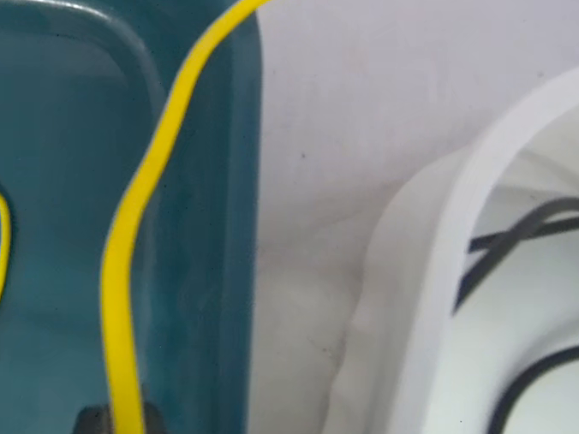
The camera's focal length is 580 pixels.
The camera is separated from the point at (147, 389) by 6.3 in.
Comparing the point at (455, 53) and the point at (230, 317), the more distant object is the point at (455, 53).
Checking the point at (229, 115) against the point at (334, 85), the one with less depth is the point at (229, 115).
